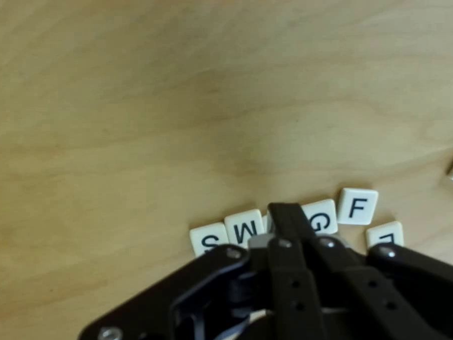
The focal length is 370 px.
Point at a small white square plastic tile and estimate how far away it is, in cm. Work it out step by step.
Pixel: (386, 233)
Edges: (365, 235), (403, 233)
Span in the image = √((403 − 365)² + (235 − 233)²) = 38 px
Actual span ≈ 2.1 cm
Distance from the camera = focal length × actual span / span in the image = 370 × 2.1 / 38 = 20.4 cm
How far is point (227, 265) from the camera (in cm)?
11.4
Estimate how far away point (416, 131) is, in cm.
18.1
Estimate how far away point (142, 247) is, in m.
0.19
